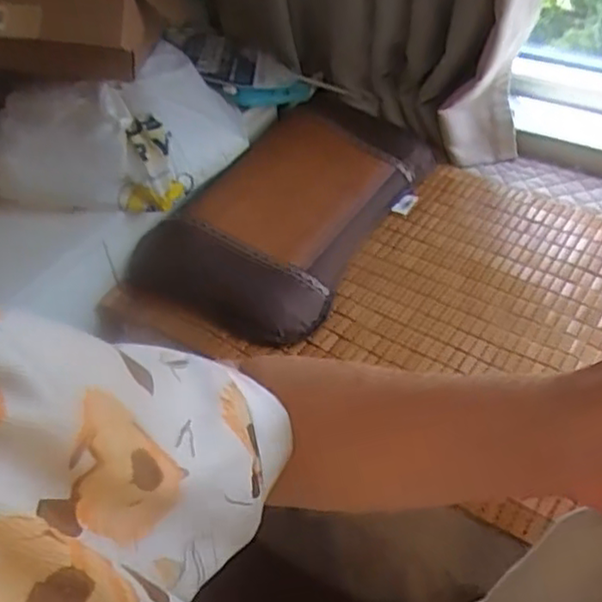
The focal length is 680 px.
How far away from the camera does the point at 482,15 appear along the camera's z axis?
1.065 meters

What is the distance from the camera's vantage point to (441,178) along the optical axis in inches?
44.66

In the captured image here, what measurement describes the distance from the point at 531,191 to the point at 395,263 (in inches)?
11.24

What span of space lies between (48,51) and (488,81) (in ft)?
2.183

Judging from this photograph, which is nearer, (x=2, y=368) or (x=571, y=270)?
(x=2, y=368)

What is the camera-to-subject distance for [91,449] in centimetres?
23.0

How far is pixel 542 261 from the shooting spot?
1.002 metres

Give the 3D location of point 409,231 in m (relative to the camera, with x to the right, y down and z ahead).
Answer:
(0.169, -0.108, 1.055)

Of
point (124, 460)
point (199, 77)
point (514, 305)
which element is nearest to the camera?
point (124, 460)

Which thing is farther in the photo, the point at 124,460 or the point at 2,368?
the point at 124,460

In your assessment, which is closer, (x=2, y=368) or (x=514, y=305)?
(x=2, y=368)

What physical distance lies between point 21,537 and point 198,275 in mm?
778

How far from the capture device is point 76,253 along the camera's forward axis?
1.004 metres

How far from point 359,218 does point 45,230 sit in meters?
0.470

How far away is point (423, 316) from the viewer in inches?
38.14

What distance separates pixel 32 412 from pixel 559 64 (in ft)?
3.905

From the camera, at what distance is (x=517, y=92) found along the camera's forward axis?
118.4cm

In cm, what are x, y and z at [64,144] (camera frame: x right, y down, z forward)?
(-34.3, -22.7, 98.9)

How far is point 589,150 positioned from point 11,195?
0.954m

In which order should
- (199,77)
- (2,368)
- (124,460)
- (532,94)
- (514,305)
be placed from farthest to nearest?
(532,94) > (199,77) > (514,305) > (124,460) > (2,368)

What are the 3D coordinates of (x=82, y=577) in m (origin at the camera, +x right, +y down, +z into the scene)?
(-0.070, 0.089, 0.218)

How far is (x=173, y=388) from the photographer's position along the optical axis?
32.4 centimetres

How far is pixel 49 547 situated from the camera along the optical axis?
209 millimetres
